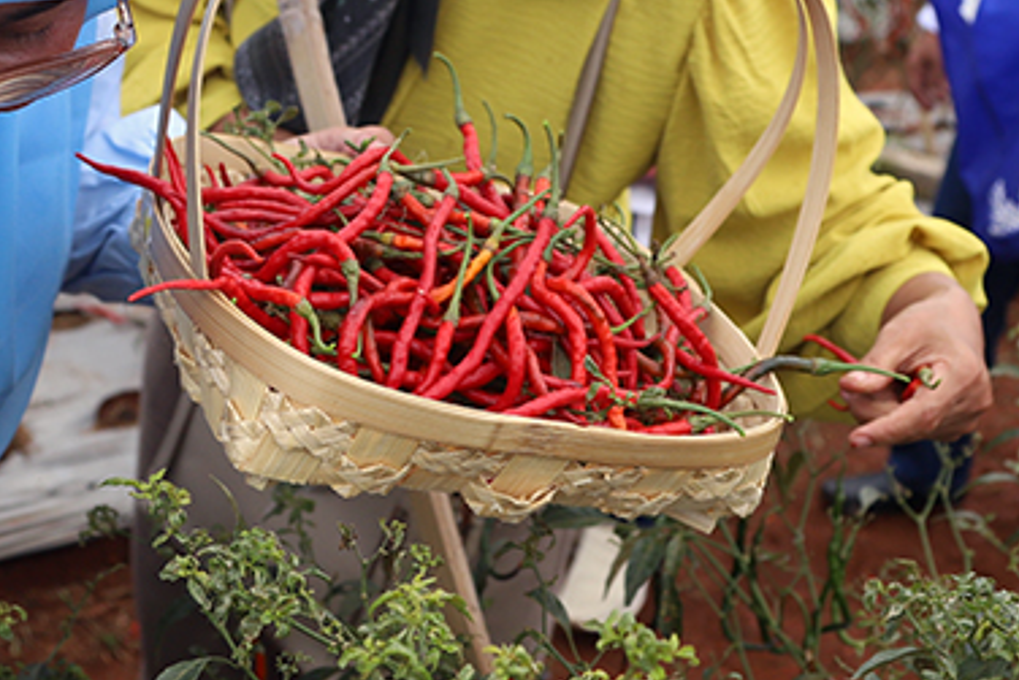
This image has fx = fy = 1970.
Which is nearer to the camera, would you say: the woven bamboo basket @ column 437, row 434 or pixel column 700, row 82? The woven bamboo basket @ column 437, row 434.
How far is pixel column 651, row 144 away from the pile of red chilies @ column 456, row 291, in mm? 343 mm.
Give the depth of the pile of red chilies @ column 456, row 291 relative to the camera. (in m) 0.884 m.
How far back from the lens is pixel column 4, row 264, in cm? 97.8 cm.
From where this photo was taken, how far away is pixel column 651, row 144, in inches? 47.2 in.
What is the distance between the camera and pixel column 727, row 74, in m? 1.154 m.
